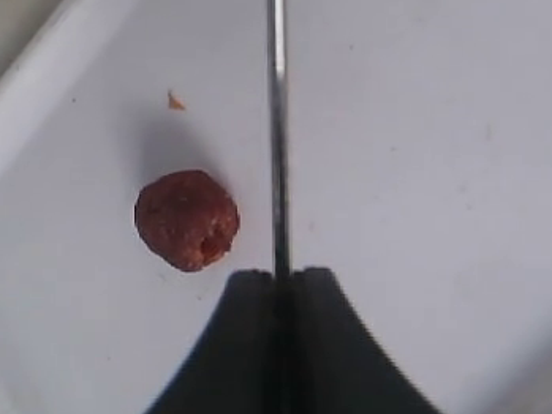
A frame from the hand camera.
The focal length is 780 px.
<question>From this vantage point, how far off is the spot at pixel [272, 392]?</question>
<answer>10.0 cm</answer>
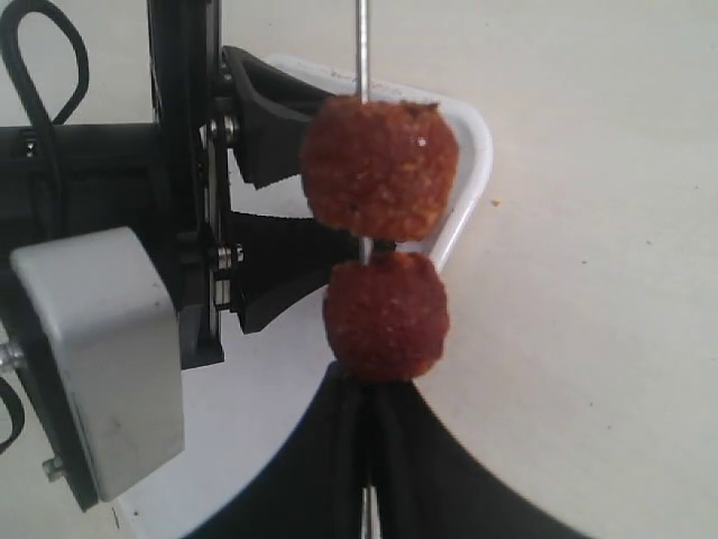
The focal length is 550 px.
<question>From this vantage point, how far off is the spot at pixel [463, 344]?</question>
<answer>21.1 cm</answer>
